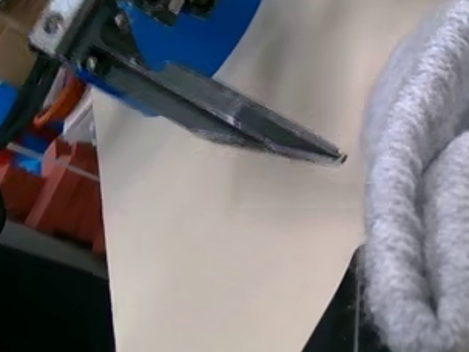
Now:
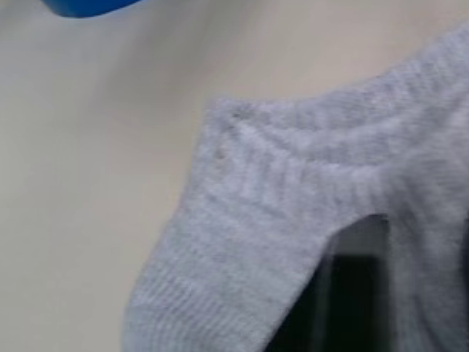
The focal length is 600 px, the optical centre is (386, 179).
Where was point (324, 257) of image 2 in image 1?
on the gripper
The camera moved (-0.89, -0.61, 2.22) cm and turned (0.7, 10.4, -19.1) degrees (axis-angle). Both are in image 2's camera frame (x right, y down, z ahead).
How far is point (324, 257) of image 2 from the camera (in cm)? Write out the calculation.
In image 1: it moves with the camera, so can't triangulate
Depth by eye ≈ 7.8 cm
